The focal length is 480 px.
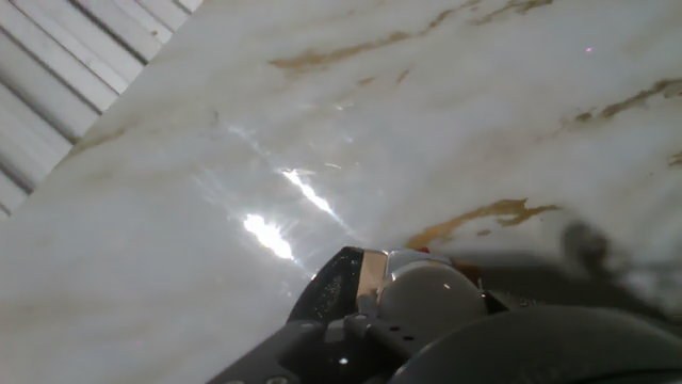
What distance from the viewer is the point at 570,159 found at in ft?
1.062

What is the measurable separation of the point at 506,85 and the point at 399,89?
73 millimetres

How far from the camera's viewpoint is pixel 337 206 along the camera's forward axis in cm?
32.1

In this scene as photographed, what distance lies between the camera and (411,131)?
324mm

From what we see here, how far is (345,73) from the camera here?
32.7 cm

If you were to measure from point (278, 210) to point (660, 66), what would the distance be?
277mm

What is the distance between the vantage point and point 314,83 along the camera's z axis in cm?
32.6

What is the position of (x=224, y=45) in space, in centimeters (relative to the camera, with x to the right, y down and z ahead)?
(-8.4, -10.1, 32.9)

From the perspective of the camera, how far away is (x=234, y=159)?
32.3 cm

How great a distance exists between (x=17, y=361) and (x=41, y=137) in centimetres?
14.7

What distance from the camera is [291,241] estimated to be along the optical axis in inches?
12.56

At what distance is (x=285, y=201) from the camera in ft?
1.053

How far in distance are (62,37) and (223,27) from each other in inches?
4.34

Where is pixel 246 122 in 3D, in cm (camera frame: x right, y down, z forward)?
(-6.8, -4.8, 32.5)

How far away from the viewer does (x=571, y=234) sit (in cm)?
32.1

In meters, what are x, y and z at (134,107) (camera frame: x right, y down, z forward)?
(-0.143, -0.058, 0.326)

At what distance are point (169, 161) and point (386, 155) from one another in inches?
5.70

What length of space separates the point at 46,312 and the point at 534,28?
375 mm
